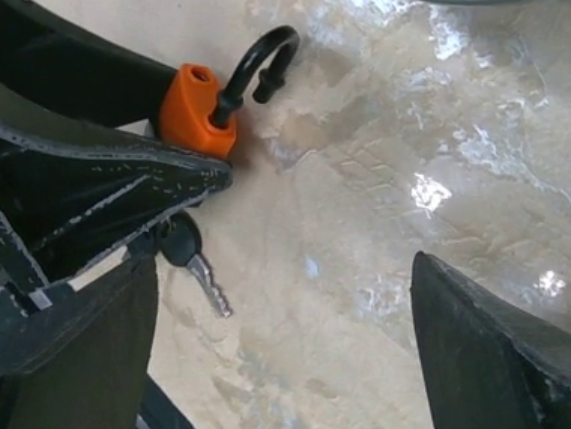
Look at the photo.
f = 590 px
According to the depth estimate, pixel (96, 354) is 10 centimeters from the camera.
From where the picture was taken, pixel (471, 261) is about 20 centimeters away.
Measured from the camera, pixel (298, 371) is 25 centimeters away.
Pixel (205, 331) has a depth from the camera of 28 centimeters.
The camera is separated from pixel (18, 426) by 7 centimeters.
